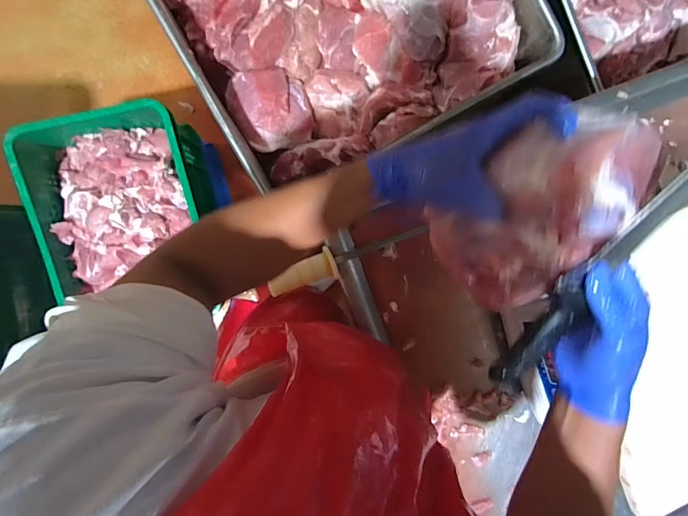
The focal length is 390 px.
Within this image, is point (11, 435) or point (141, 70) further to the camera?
point (141, 70)

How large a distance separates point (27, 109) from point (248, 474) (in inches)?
63.87

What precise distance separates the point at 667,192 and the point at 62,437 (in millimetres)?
386

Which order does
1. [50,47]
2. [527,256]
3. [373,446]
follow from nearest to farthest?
[373,446] → [527,256] → [50,47]

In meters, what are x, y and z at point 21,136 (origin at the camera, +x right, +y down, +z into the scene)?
(-0.722, -0.271, 0.875)

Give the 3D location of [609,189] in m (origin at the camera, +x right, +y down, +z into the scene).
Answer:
(0.196, -0.050, 0.284)

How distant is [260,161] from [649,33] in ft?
3.081

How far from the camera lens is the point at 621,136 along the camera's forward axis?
28.7 centimetres

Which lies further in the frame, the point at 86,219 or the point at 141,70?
the point at 141,70

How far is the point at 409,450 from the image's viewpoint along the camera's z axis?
0.333 m

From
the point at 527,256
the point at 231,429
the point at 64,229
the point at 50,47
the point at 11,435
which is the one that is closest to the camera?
the point at 11,435

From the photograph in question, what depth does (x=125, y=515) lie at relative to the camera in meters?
0.146

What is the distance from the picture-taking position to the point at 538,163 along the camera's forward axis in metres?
0.305

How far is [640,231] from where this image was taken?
300mm

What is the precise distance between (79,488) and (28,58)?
1651 millimetres

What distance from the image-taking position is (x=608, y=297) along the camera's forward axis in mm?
309

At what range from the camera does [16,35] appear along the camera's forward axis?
128.0cm

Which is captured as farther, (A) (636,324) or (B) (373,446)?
(A) (636,324)

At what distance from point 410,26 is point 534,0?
238 millimetres

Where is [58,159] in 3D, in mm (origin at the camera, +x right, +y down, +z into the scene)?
(-713, -248, 977)

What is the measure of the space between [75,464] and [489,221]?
30.8 centimetres

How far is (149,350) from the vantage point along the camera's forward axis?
0.225 m

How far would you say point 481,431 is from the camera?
0.676m
